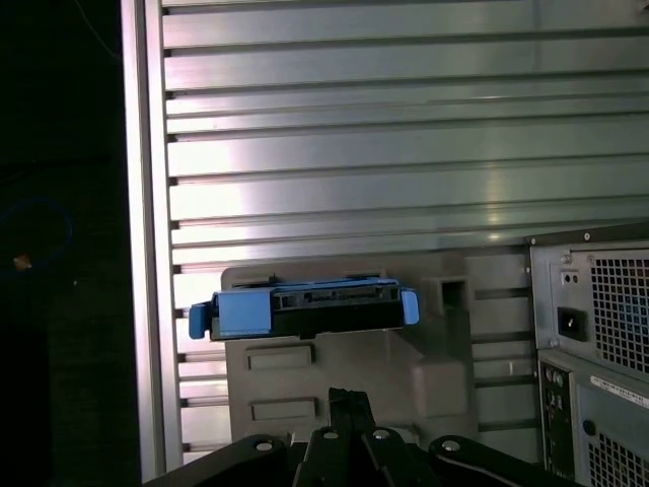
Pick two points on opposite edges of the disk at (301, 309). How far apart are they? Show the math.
Actual size ≈ 11.4 cm
Edges: (189, 318), (418, 300)
Size in pixels = sqrt((418 - 189)^2 + (318 - 300)^2) = 230 px
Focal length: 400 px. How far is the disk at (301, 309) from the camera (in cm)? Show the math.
Distance from the camera = focal length * actual size / size in pixels = 400 * 11.4 / 230 = 19.8 cm
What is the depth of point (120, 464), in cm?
114.0
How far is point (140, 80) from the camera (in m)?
0.364
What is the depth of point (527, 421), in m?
0.360
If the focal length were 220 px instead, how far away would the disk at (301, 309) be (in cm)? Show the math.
Distance from the camera = focal length * actual size / size in pixels = 220 * 11.4 / 230 = 10.9 cm
